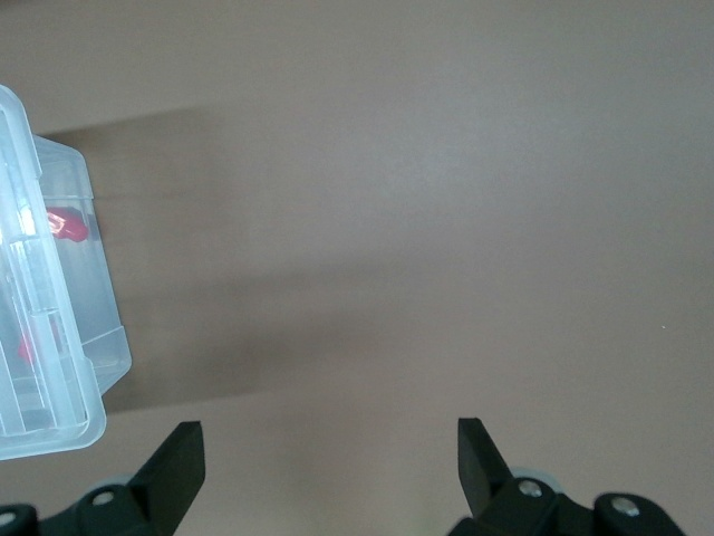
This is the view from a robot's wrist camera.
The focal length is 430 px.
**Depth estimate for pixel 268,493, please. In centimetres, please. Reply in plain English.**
In camera coordinates, pixel 268,493 has a depth of 67.8 cm.

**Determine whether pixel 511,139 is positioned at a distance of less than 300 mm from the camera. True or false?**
false

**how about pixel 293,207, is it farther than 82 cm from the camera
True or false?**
false

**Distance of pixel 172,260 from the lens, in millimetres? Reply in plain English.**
Looking through the camera, pixel 172,260 is about 627 mm away.

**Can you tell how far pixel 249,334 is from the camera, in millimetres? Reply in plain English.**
Seen from the camera, pixel 249,334 lies at a depth of 639 mm.

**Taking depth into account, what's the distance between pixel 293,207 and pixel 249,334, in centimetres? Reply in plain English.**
The distance from pixel 293,207 to pixel 249,334 is 19.9 cm.

